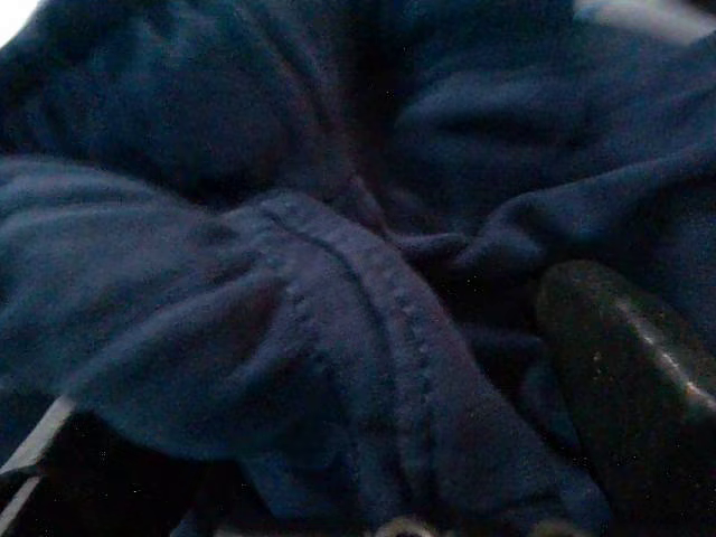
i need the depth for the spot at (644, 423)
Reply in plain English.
Depth: 0.065 m.
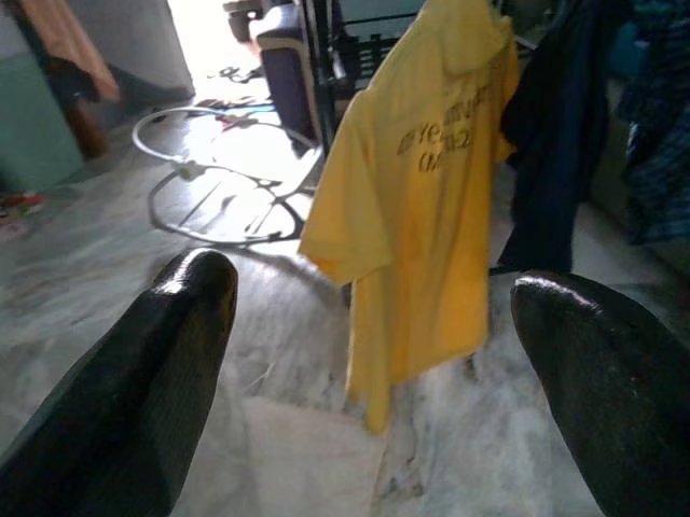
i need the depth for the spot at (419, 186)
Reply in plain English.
Depth: 0.534 m.
